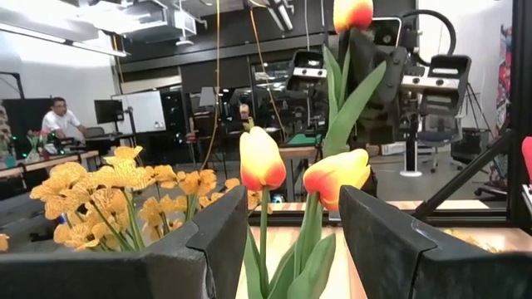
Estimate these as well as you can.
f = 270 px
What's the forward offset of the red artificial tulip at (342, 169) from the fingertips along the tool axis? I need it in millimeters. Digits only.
58
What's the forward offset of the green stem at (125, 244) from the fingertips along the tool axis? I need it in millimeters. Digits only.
88
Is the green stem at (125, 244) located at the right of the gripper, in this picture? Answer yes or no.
No.
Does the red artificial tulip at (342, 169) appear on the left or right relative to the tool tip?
right
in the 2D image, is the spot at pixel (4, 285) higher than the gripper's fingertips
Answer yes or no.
No.
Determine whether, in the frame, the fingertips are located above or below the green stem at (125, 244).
Above.
